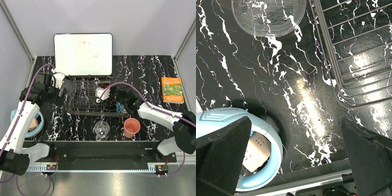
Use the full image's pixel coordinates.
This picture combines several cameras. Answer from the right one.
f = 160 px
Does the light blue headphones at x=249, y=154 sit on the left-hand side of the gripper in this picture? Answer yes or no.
Yes.
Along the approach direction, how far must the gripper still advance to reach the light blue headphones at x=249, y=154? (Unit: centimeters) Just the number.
4.3
